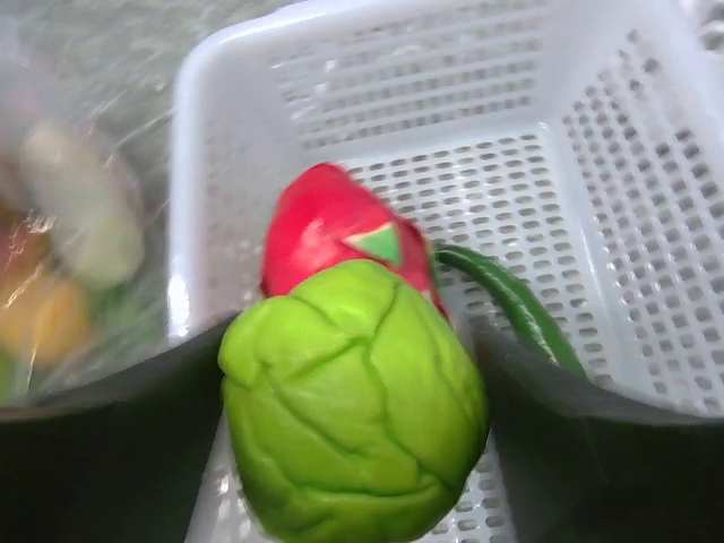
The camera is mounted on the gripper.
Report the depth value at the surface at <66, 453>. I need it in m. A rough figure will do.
about 0.06 m

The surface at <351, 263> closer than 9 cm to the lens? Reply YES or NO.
NO

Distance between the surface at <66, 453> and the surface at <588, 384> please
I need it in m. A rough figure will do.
about 0.09 m

